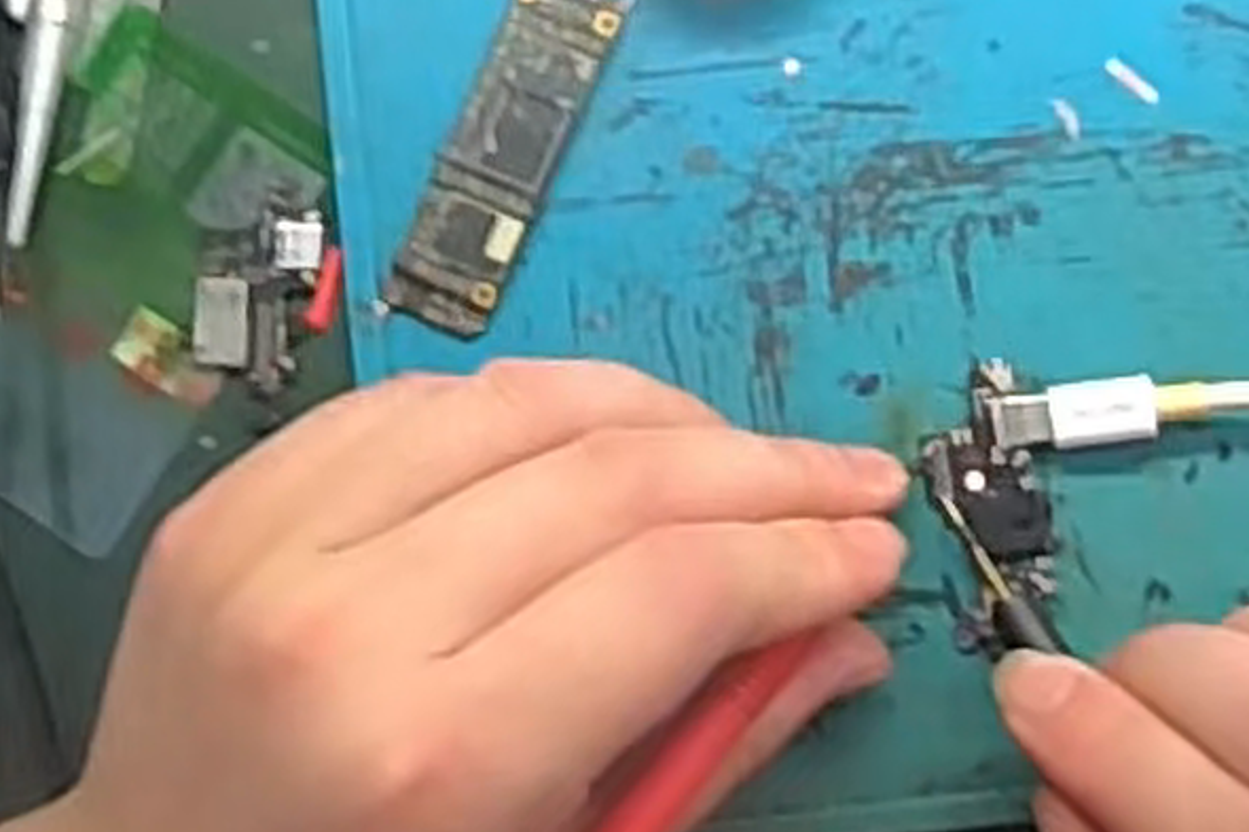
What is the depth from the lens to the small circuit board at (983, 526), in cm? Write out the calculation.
Opposite edges: (976, 365), (1053, 653)
True span across the view ~ 4.9 cm
Span in pixels = sqrt((1053 - 976)**2 + (653 - 365)**2) = 298 px
Focal length ~ 1670 px
Depth = focal length * true span / span in pixels = 1670 * 4.9 / 298 = 27.5 cm
